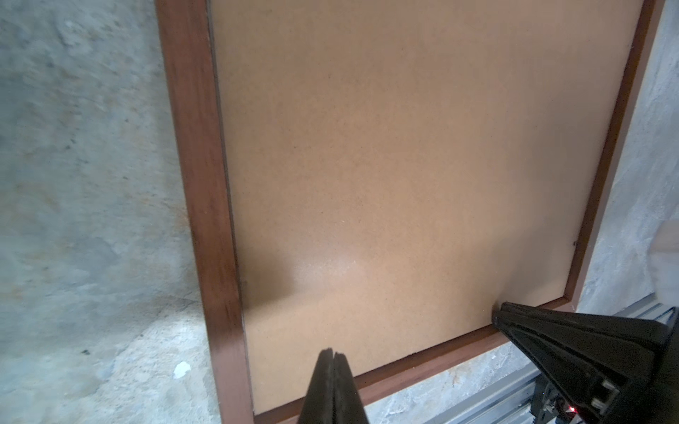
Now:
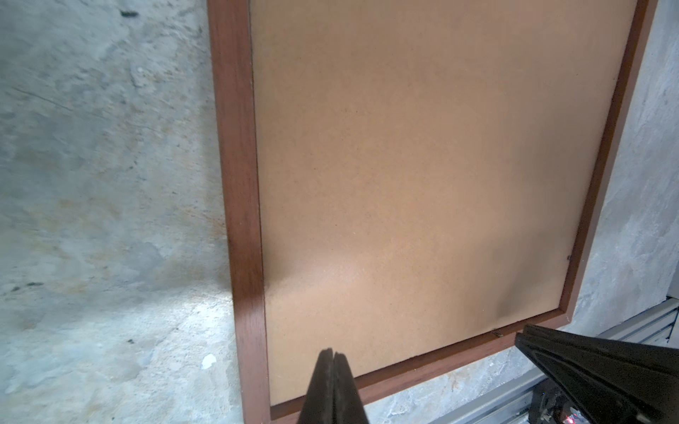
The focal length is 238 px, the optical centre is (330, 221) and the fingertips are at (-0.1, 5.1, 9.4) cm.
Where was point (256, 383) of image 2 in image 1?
[237, 392]
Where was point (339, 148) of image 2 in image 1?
[322, 122]
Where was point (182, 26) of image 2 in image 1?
out of view
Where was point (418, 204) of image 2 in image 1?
[414, 187]
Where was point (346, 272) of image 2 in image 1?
[335, 265]
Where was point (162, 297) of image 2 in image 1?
[120, 301]
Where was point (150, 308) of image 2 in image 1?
[107, 313]
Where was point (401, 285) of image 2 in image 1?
[397, 278]
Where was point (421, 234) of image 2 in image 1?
[418, 221]
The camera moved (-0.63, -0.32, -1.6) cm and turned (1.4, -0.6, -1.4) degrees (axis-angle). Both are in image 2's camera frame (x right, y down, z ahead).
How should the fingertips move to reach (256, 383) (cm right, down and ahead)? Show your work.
In image 1: (237, 392)
Lens distortion: small
With the camera's turn undone = (237, 392) rotated by (-1.4, 0.6, 1.4) degrees = (234, 398)
Shift in x = 234 − 256 = -22 px
Pixels from centre = 234 − 330 = -96 px
Depth = (focal length × move right − pixels from centre × move ahead) / shift = (238 × (-0.63) − (-96) × (-1.6)) / (-22) = (-149.94 − 153.6) / (-22) = -303.54 / (-22) = 13.8 cm
Right of the camera ≈ -4.2 cm
Down from the camera ≈ 8.8 cm
Offset = (right, down, depth) − fingertips = (-4.2, 8.8, 13.8) − (-0.1, 5.1, 9.4) = (-4.1, 3.7, 4.4) cm
Between the fingers? no
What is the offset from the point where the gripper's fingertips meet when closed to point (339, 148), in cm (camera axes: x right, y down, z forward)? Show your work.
In image 1: (322, 122)
Lens distortion: small
With the camera's turn undone = (322, 122) rotated by (-1.4, 0.6, 1.4) degrees = (327, 129)
Shift in y = 129 − 148 = -19 px
Pixels from centre = 129 − 221 = -92 px
Depth = (focal length × move down − pixels from centre × move ahead) / shift = (238 × (-0.32) − (-92) × (-1.6)) / (-19) = (-76.16 − 147.2) / (-19) = -223.36 / (-19) = 11.8 cm
Right of the camera ≈ 0.5 cm
Down from the camera ≈ -3.4 cm
Offset = (right, down, depth) − fingertips = (0.5, -3.4, 11.8) − (-0.1, 5.1, 9.4) = (0.6, -8.5, 2.4) cm
Between the fingers? no
